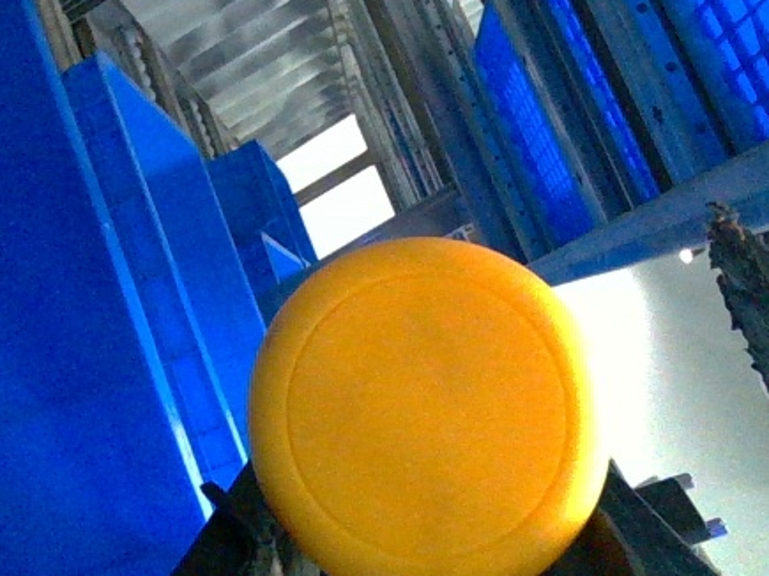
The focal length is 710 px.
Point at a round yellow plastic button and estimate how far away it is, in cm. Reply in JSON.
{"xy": [428, 423], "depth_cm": 6.9}
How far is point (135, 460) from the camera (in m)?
0.419
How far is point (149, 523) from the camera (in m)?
0.414
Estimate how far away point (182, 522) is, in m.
0.413
